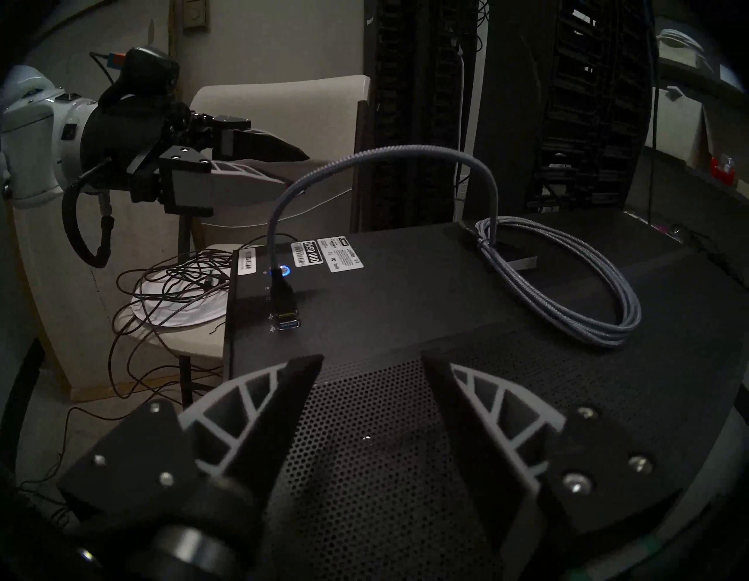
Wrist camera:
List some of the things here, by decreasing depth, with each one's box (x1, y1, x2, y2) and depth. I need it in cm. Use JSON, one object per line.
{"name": "black server rack", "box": [363, 0, 483, 230], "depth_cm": 82.0}
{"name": "black cable bundle", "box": [476, 0, 491, 53], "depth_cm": 80.9}
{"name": "white chair", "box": [160, 75, 370, 359], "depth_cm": 66.0}
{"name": "black cable bundle", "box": [16, 249, 232, 528], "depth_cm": 60.6}
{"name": "black server rack", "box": [464, 0, 657, 218], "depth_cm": 35.4}
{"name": "coiled white cable", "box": [476, 216, 642, 348], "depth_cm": 18.0}

